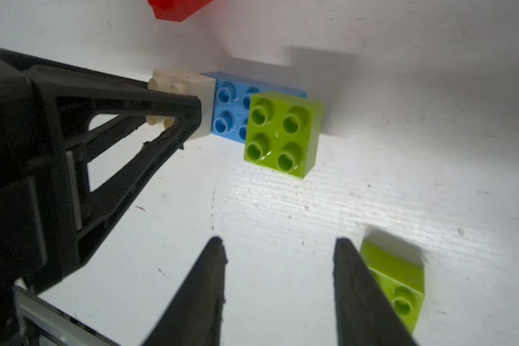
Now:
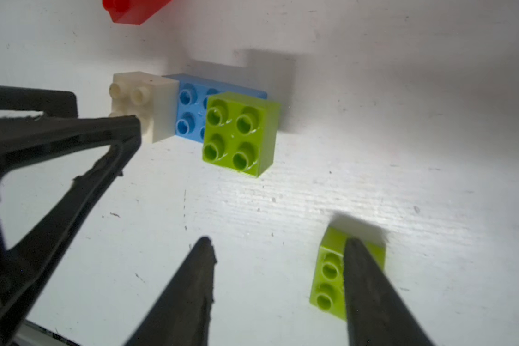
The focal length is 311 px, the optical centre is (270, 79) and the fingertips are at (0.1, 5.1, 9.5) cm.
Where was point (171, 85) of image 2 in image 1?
[207, 83]
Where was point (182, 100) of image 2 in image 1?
[221, 99]
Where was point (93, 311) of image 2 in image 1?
[113, 300]
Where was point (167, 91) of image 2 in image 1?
[204, 88]
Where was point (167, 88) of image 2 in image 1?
[204, 85]
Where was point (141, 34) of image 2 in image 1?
[177, 31]
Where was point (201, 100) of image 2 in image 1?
[240, 99]
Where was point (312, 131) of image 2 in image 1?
[352, 141]
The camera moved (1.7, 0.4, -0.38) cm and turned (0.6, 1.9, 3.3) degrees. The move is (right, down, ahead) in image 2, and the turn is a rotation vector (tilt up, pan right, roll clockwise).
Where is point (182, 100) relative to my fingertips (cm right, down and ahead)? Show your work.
Same point in image 1: (221, 99)
Lens distortion: small
With the camera's turn undone = (221, 99) rotated by (-0.6, -1.9, -3.3) degrees = (212, 106)
Shift in x = 212 - 182 = 30 px
Pixels from centre = 212 - 270 = -58 px
Depth = (focal length · move right - pixels from centre · move ahead) / shift = (311 · 1.7 - (-58) · (-0.38)) / 30 = (528.7 - 22.04) / 30 = 506.66 / 30 = 16.9 cm
Right of the camera = (x - centre x) · depth / focal length = (182 - 270) · 16.9 / 311 = -4.8 cm
Down from the camera = (y - centre y) · depth / focal length = (100 - 79) · 16.9 / 311 = 1.1 cm
From the fingertips = (right, down, depth) - fingertips = (-4.8, 1.1, 16.9) - (0.1, 5.1, 9.5) = (-4.9, -4.0, 7.4) cm
Is that point where the fingertips would close? no
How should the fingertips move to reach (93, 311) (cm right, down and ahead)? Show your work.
Same point in image 1: (113, 300)
Lens distortion: small
With the camera's turn undone = (113, 300) rotated by (-0.6, -1.9, -3.3) degrees = (112, 318)
Shift in x = 112 - 93 = 19 px
Pixels from centre = 112 - 270 = -158 px
Depth = (focal length · move right - pixels from centre · move ahead) / shift = (311 · 1.7 - (-158) · (-0.38)) / 19 = (528.7 - 60.04) / 19 = 468.66 / 19 = 24.7 cm
Right of the camera ≈ -14.2 cm
Down from the camera ≈ 17.2 cm
From the fingertips = (right, down, depth) - fingertips = (-14.2, 17.2, 24.7) - (0.1, 5.1, 9.5) = (-14.3, 12.1, 15.2) cm
Is that point where the fingertips would close? no
